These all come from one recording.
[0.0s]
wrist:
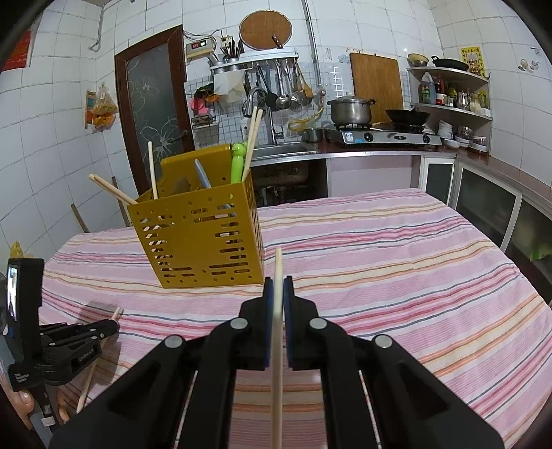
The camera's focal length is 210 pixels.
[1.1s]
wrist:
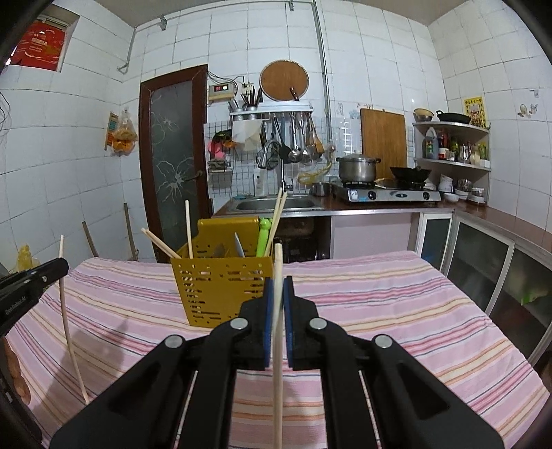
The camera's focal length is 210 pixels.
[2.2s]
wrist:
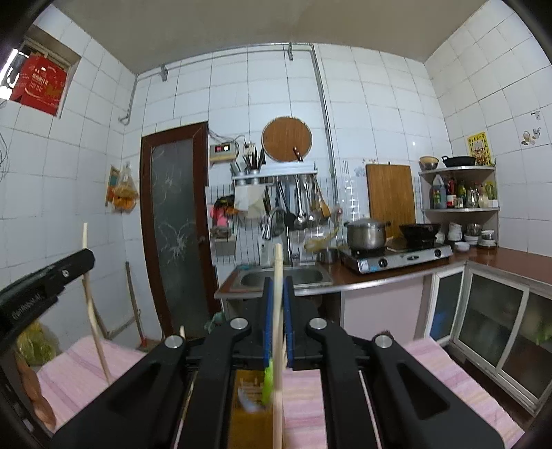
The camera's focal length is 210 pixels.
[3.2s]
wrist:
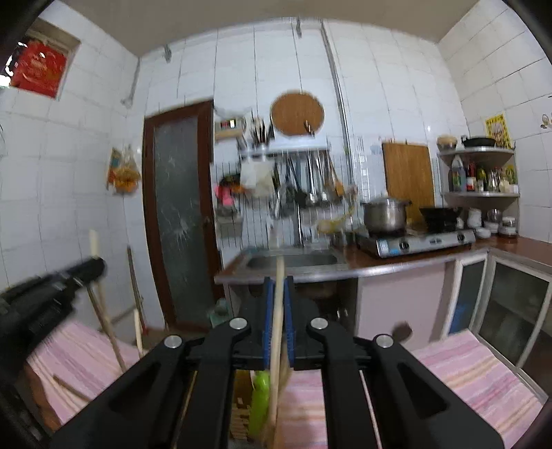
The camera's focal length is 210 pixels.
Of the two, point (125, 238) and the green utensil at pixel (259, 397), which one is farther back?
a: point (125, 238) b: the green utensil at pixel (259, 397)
a
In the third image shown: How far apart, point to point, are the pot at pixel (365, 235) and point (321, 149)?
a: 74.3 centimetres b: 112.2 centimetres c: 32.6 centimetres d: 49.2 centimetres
a
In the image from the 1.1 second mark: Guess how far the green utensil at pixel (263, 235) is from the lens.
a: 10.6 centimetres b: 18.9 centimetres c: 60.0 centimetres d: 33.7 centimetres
d
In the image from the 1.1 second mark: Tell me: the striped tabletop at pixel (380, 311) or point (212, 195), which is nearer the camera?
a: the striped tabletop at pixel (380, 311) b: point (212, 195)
a
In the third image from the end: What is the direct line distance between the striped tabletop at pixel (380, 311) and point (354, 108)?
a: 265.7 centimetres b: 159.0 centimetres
b
